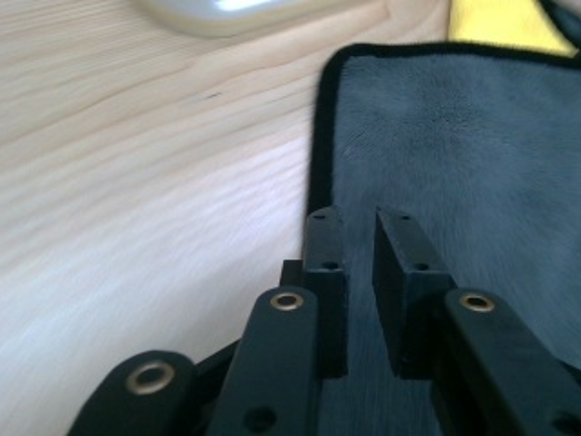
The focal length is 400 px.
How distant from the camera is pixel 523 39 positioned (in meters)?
0.241

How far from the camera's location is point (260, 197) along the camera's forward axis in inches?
6.02

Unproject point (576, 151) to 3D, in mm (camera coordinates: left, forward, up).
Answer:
(-153, 199, 36)

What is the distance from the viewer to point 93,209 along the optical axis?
0.139 m

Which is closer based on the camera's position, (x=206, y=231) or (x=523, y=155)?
(x=206, y=231)

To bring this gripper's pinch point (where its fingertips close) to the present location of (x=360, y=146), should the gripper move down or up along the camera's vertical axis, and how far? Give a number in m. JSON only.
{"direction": "up", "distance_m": 0.040}

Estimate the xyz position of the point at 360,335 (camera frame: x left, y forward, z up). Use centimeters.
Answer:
(-2.1, 11.7, -3.5)

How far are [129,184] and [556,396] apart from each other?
139 millimetres

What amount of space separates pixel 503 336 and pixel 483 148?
15.0 centimetres

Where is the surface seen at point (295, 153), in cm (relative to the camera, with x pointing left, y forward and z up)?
(-0.2, 16.7, 2.7)

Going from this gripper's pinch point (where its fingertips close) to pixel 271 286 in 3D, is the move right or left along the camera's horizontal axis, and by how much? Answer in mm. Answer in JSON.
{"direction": "left", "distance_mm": 24}

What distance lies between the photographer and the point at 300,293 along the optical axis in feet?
0.242

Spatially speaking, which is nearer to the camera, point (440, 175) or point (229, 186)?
point (229, 186)

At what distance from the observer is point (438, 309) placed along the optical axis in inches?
2.83

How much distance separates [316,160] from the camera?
16.7cm

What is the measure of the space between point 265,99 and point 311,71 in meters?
0.032

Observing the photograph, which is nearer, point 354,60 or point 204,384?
point 204,384

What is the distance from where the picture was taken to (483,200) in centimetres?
16.8

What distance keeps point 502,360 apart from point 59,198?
0.140m

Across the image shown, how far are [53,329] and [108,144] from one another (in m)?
0.069

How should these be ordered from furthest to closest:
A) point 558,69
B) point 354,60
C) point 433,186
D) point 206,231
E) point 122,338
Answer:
point 558,69 → point 354,60 → point 433,186 → point 206,231 → point 122,338

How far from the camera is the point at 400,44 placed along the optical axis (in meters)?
0.217

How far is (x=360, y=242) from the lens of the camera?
0.477 ft

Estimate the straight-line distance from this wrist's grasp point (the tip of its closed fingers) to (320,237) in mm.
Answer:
23

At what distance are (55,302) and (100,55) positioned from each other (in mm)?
109

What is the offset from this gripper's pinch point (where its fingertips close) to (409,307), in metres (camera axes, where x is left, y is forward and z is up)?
(-0.005, -0.037, -0.010)

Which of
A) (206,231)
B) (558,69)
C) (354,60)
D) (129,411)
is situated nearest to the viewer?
(129,411)
